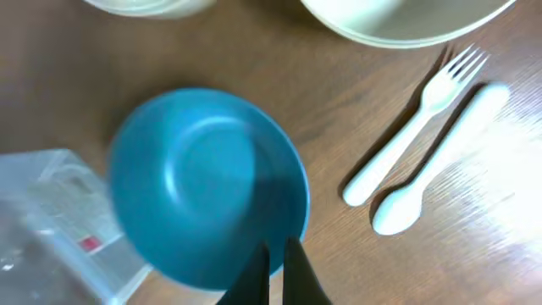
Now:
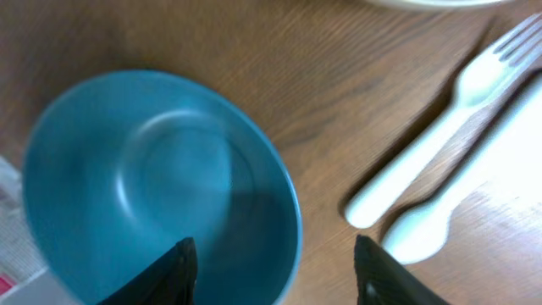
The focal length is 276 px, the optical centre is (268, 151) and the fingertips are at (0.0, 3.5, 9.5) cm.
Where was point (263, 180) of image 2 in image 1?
[280, 170]
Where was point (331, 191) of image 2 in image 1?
[332, 178]
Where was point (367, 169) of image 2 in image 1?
[358, 160]
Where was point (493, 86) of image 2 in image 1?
[447, 96]
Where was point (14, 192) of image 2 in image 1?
[89, 182]
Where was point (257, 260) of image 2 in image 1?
[274, 234]
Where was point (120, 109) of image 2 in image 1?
[174, 117]
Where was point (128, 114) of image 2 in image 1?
[179, 123]
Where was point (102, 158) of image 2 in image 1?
[157, 155]
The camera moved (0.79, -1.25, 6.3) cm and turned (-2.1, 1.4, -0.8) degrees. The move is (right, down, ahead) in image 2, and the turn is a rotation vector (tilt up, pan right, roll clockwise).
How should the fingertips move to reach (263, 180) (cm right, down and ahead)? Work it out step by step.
Match in image 1: (280, 170)
Lens distortion: small
Without the rotation = (280, 170) rotated by (2.1, -1.4, 0.8) degrees = (273, 160)
Disparity in y = 160 − 180 = -20 px
Pixels from centre = 160 − 151 = 9 px
Depth = (focal length × move down − pixels from centre × move ahead) ÷ disparity = (276 × (-1.25) − 9 × 6.3) ÷ (-20) = (-345 − 56.7) ÷ (-20) = -401.7 ÷ (-20) = 20.1 cm
Right of the camera = (x − centre x) × depth ÷ focal length = (263 − 268) × 20.1 ÷ 276 = -0.4 cm
Down from the camera = (y − centre y) × depth ÷ focal length = (180 − 151) × 20.1 ÷ 276 = 2.1 cm
Offset = (right, down, depth) − fingertips = (-0.4, 2.1, 20.1) − (0.0, 3.5, 9.5) = (-0.4, -1.4, 10.6) cm
Between the fingers? no
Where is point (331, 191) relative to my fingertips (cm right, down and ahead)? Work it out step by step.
Match in image 1: (332, 178)
Lens distortion: small
Without the rotation = (332, 178) rotated by (2.1, -1.4, 0.8) degrees = (324, 169)
Disparity in y = 169 − 191 = -22 px
Pixels from centre = 169 − 151 = 18 px
Depth = (focal length × move down − pixels from centre × move ahead) ÷ disparity = (276 × (-1.25) − 18 × 6.3) ÷ (-22) = (-345 − 113.4) ÷ (-22) = -458.4 ÷ (-22) = 20.8 cm
Right of the camera = (x − centre x) × depth ÷ focal length = (331 − 268) × 20.8 ÷ 276 = 4.7 cm
Down from the camera = (y − centre y) × depth ÷ focal length = (191 − 151) × 20.8 ÷ 276 = 3.0 cm
Offset = (right, down, depth) − fingertips = (4.7, 3.0, 20.8) − (0.0, 3.5, 9.5) = (4.7, -0.5, 11.3) cm
Between the fingers? no
